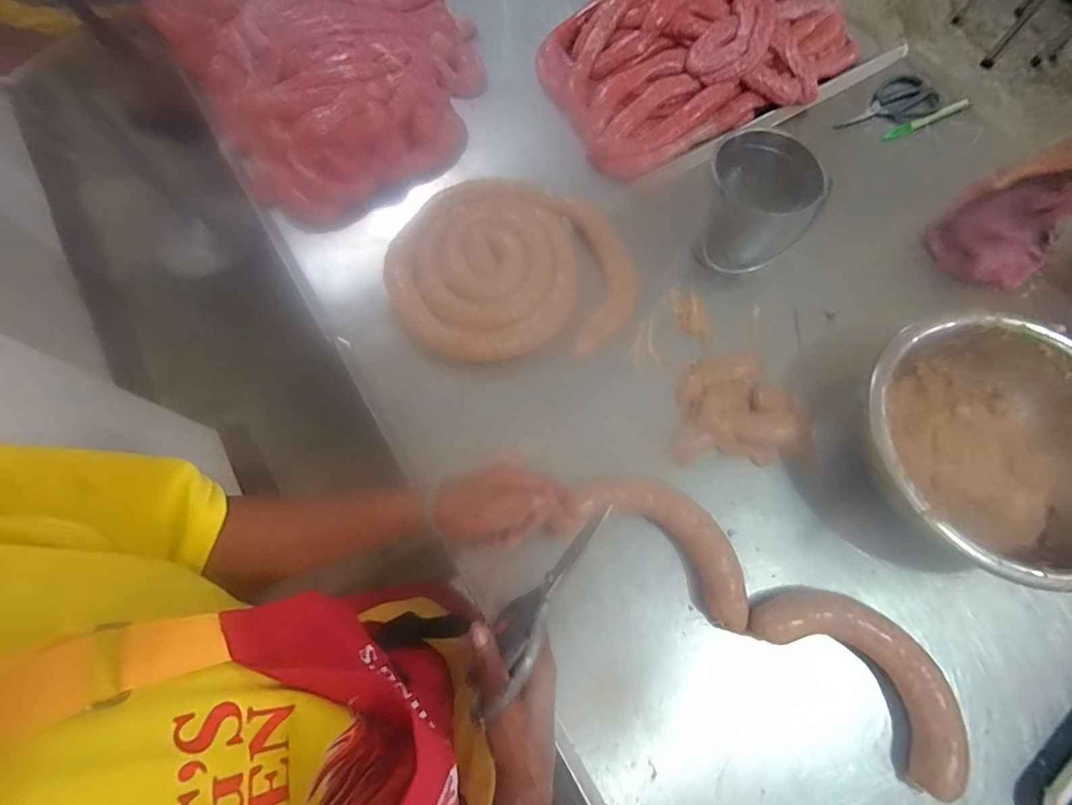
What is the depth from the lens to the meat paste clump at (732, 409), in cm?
59.1
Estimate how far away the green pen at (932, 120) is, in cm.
76.8
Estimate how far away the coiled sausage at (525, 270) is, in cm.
64.7
